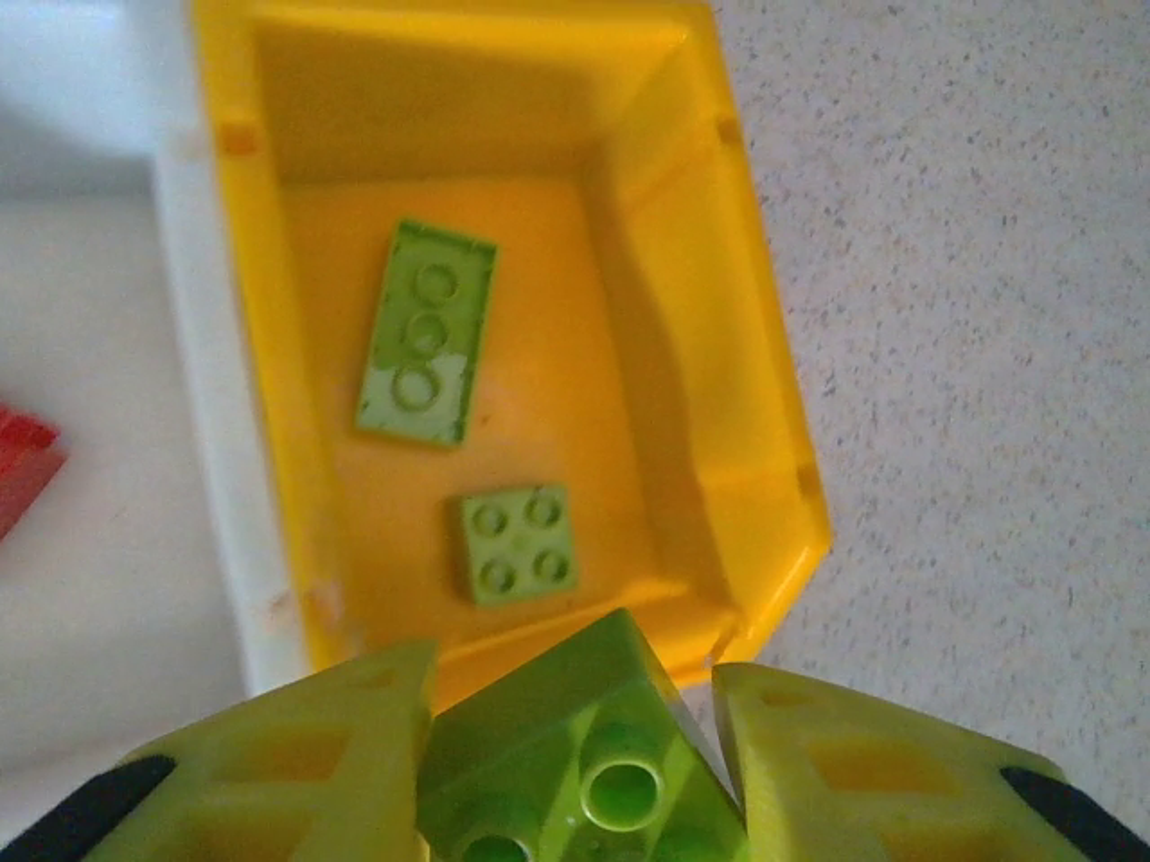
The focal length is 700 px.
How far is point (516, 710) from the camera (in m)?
0.08
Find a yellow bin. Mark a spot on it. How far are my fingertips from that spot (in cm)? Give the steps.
Where the fingertips would meet: pixel (584, 686), depth ≈ 9.3 cm
Yellow bin: pixel (557, 130), depth ≈ 20.4 cm
Ahead = object depth - fingertip depth = 20.4 - 9.3 = 11.1 cm
Right of the fingertips ≈ -0.6 cm
Down from the fingertips ≈ -12.2 cm
Total distance = √(ahead² + right² + down²) = √(11.1² + (-0.6)² + (-12.2)²) = 16.5 cm
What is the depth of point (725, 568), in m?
0.20
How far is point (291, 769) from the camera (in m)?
0.07
